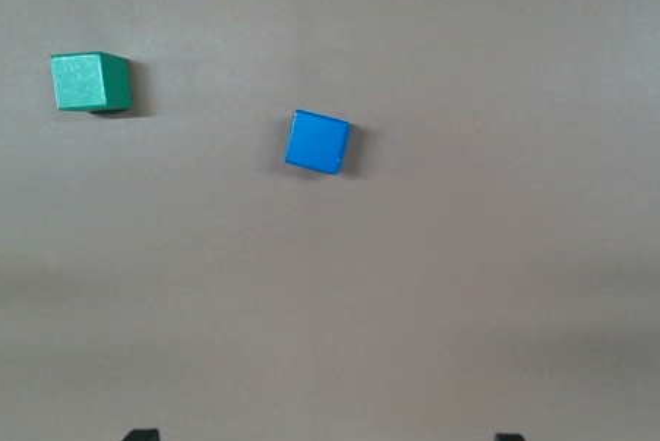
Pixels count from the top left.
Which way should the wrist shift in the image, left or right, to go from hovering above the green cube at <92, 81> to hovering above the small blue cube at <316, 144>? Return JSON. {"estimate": "right"}
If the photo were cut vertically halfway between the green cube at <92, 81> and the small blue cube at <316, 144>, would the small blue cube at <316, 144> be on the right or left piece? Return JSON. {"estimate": "right"}
